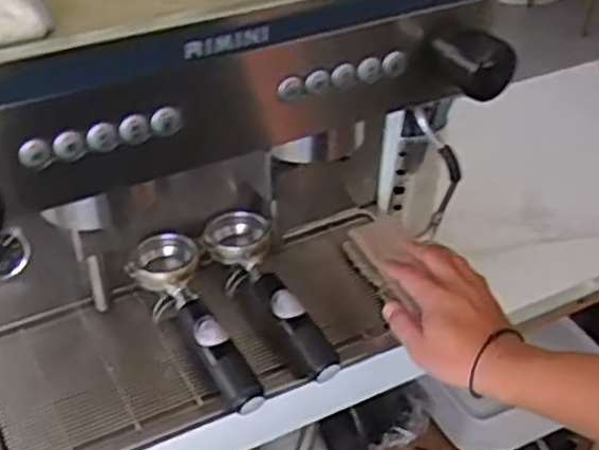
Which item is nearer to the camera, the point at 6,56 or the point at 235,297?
the point at 6,56

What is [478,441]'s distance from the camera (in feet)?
3.966

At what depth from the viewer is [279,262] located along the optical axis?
0.887 m

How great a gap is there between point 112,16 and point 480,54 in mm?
285

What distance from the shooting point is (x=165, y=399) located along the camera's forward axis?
0.712 metres

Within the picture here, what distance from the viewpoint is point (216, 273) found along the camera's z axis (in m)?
0.823

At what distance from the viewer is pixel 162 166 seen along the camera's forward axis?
810mm

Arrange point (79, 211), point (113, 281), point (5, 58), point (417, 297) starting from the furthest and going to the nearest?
point (113, 281)
point (417, 297)
point (79, 211)
point (5, 58)

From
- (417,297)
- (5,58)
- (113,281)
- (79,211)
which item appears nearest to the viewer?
(5,58)

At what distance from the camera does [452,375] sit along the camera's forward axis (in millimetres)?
660

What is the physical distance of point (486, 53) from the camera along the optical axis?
2.062ft

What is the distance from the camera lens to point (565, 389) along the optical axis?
57.9 centimetres

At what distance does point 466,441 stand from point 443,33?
0.767m

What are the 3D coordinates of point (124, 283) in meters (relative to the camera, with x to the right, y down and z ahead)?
(-0.186, 0.062, 0.801)

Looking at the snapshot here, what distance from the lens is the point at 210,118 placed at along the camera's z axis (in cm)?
77.9

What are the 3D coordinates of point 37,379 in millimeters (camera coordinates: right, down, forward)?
(-251, 148, 711)

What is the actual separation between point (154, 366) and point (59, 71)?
37.9 centimetres

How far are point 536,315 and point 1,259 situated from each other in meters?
0.666

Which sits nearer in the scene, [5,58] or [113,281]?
[5,58]

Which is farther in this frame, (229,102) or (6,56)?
(229,102)

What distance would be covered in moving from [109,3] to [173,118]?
0.099m

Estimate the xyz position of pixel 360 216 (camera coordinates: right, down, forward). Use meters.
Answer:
(0.072, -0.010, 0.914)

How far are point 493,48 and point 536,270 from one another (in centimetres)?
56.5
